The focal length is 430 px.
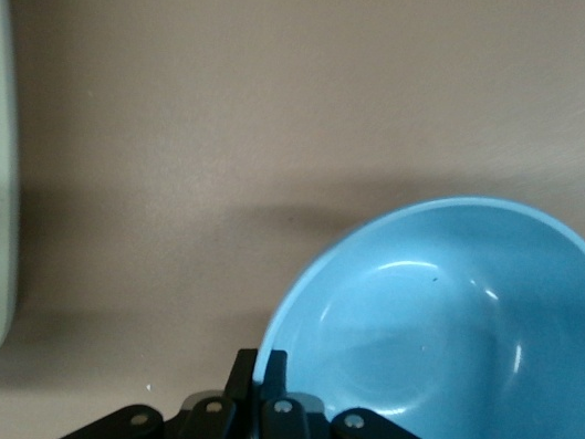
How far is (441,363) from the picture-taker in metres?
0.19

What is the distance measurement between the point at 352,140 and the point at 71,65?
0.15 m

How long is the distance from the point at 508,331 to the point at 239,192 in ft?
0.46

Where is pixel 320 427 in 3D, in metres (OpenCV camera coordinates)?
(0.007, 0.056, 0.114)

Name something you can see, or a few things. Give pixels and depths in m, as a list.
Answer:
- bowl [459,336]: 0.192 m

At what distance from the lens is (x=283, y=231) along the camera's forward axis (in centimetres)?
22.5

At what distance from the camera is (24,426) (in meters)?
0.23

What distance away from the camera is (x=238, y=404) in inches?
4.90

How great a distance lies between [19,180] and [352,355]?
19.2 cm

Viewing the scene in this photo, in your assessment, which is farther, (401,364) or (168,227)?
(168,227)

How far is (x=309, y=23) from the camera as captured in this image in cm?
21.8

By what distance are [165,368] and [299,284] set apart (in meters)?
0.13

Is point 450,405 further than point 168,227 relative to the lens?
No

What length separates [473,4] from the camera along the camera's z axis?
217mm

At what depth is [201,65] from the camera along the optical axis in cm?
21.9

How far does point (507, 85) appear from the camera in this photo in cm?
22.0

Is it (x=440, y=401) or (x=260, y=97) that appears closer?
(x=440, y=401)

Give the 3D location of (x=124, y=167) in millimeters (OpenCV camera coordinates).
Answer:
(-88, -27, 222)
